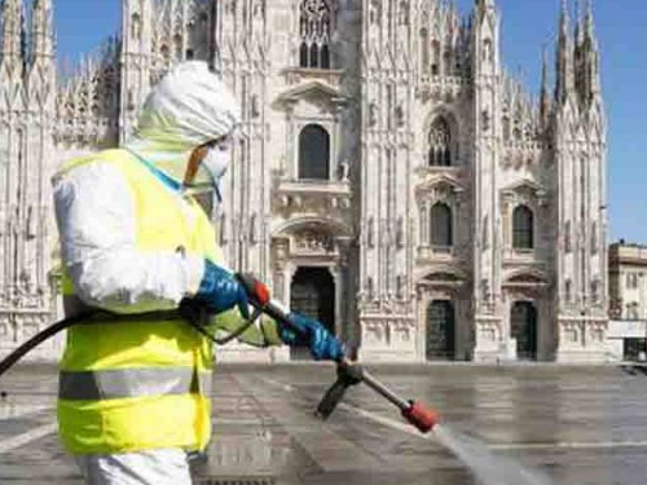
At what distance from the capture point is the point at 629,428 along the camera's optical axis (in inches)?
542

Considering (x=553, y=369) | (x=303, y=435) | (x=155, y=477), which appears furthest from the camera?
(x=553, y=369)

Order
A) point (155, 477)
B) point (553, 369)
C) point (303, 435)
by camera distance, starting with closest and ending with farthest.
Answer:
point (155, 477)
point (303, 435)
point (553, 369)

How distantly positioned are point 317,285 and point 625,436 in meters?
34.7

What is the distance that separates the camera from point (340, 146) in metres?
46.7

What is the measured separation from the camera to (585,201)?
47221 mm

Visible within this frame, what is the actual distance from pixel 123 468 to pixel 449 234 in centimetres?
4497

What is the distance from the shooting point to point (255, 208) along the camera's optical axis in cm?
4473

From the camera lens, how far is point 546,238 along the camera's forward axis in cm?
4799

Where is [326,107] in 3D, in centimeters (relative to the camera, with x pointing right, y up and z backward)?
(16, 600, -4667)

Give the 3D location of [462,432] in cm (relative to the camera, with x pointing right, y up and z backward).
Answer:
(170, -232, -1260)

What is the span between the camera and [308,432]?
12.9 m

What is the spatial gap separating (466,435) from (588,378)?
87.3 feet

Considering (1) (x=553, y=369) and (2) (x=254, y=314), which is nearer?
(2) (x=254, y=314)

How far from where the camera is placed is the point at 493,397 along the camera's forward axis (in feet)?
72.2

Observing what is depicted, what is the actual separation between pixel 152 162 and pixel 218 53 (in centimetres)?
4229

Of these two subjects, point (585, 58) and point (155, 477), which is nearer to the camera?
point (155, 477)

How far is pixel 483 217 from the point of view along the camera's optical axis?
151ft

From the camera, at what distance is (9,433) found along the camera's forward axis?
12861 millimetres

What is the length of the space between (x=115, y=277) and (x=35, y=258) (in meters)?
41.8

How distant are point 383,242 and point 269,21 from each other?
10870 millimetres

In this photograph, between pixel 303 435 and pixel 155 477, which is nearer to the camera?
pixel 155 477

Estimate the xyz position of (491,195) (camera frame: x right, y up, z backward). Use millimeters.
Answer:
(7503, 2089, -46347)
